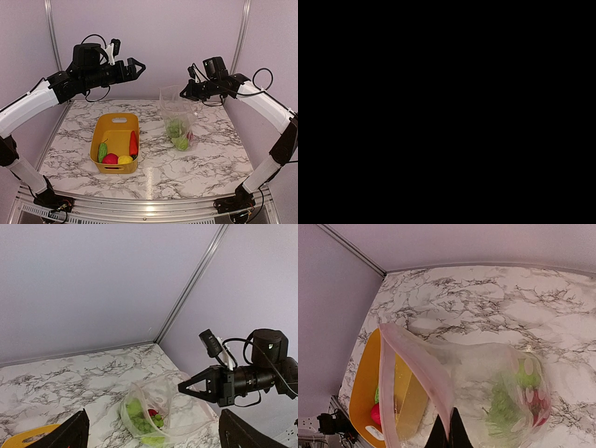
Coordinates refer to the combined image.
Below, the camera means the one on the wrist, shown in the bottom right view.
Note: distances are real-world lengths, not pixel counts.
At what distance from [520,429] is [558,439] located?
101 mm

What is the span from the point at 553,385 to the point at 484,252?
16.84 inches

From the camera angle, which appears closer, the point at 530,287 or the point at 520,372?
the point at 520,372

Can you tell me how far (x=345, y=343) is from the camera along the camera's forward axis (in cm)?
71.3

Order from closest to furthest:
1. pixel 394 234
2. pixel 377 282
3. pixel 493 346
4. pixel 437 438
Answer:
pixel 437 438, pixel 493 346, pixel 394 234, pixel 377 282

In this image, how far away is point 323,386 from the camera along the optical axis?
24.60 inches

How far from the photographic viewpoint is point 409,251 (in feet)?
1.916

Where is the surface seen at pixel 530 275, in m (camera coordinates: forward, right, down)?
(0.393, 0.251, -0.167)

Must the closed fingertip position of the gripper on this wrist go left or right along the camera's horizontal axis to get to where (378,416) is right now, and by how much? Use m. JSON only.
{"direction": "left", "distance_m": 0.184}

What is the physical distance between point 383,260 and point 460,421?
81.9 centimetres

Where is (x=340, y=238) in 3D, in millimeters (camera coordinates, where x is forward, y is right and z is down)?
(566, -496, -460)

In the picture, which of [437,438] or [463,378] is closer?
[437,438]

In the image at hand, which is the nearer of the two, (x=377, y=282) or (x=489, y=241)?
(x=489, y=241)

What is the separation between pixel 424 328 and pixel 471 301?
0.171 metres

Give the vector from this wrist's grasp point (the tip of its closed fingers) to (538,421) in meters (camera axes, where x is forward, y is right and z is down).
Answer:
(0.162, 0.193, 0.124)

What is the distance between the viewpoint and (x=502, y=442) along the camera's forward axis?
10.79 inches

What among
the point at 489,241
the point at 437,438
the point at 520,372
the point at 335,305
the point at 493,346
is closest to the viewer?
the point at 437,438

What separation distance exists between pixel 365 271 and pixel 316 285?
0.281 meters

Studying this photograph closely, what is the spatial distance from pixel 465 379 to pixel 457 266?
388 millimetres

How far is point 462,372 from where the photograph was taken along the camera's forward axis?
39.1 centimetres

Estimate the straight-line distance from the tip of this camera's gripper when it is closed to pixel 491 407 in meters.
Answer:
0.279

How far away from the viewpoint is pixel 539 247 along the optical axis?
34.1cm

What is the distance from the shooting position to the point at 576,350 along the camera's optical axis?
27.8cm

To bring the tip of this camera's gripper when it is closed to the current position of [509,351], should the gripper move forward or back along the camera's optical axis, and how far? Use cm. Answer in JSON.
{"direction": "forward", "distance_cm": 25.8}

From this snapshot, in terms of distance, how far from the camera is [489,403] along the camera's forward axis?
33.1 centimetres

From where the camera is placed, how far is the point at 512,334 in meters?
0.370

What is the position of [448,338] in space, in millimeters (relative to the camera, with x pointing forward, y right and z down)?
(454, 14, 10)
